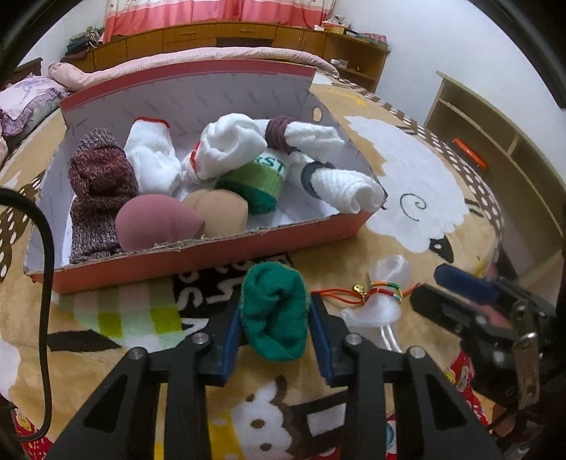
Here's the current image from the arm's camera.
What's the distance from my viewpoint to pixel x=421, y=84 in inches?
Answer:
40.5
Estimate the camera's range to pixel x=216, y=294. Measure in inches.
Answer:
5.6
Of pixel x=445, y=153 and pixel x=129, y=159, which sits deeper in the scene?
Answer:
pixel x=445, y=153
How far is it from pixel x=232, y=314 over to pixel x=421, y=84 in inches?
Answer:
76.4
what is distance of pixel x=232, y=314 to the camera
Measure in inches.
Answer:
3.7
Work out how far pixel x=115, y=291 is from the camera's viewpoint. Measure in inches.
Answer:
4.9
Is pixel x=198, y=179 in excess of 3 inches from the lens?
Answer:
Yes.
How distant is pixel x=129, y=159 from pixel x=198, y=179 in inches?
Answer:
2.6
